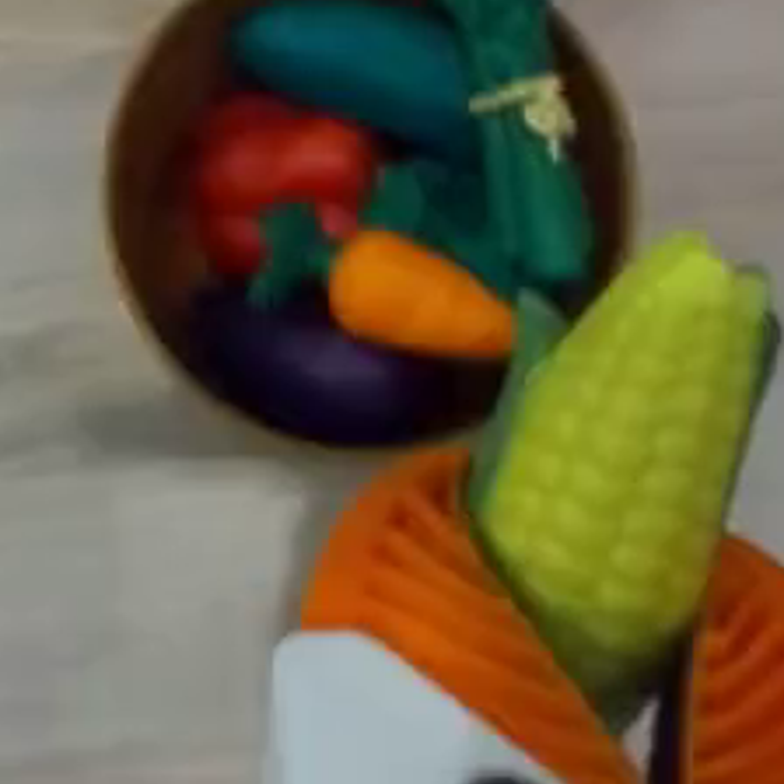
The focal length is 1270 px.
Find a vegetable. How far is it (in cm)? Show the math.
Location: (281, 155)
Endpoints: (195, 175), (357, 207)
Apparent span = √((357 - 195)² + (207 - 175)²) = 165 px
Real span ≈ 5.3 cm
Depth = focal length × real span / apparent span = 1270 × 5.3 / 165 = 40.8 cm
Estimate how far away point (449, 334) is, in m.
0.37
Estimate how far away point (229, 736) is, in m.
0.43
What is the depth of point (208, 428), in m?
0.44
